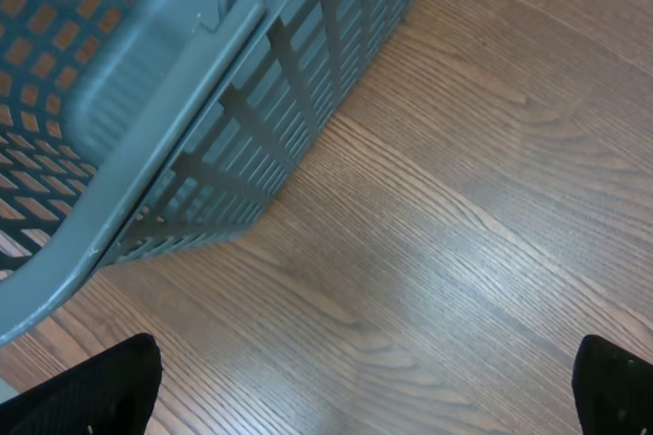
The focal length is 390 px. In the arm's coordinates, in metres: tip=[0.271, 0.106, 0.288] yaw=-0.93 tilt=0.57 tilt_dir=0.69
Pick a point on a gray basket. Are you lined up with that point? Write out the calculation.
Gray basket: pixel (161, 156)
Going straight down, the gripper lands at: (368, 287)
Offset right in the picture ≈ -0.072 m
Offset up in the picture ≈ 0.060 m
Picture right, in the arm's axes = (cos(yaw), sin(yaw)) = (cos(-0.93), sin(-0.93)) = (0.598, -0.802)
Picture up, in the arm's axes = (-sin(yaw), cos(yaw)) = (0.802, 0.598)
Move = offset right × picture right + offset up × picture up = -0.072 × (0.598, -0.802) + 0.060 × (0.802, 0.598) = (0.005, 0.094) m
Goal = tip + move = (0.271, 0.106) + (0.005, 0.094) = (0.276, 0.200) m
Distance to move = √(0.005² + 0.094²) = 0.094 m
Lined up (within 0.02 m)? 0.094 ≥ 0.02, so no
